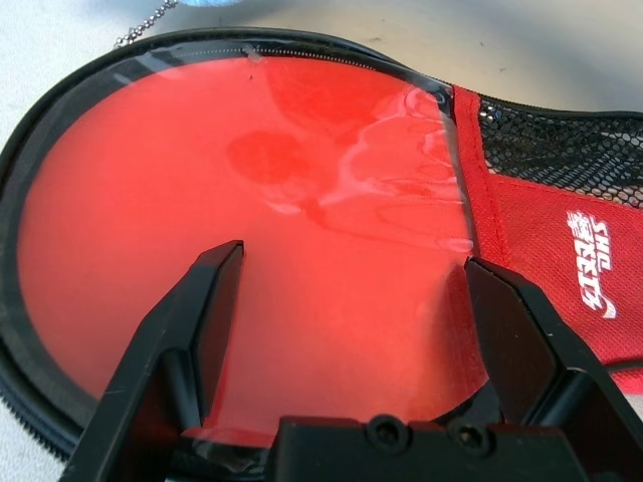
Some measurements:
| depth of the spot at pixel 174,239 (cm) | 13.7 |
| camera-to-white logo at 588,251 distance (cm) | 14.0 |
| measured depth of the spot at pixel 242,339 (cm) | 12.2 |
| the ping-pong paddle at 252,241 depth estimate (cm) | 13.8 |
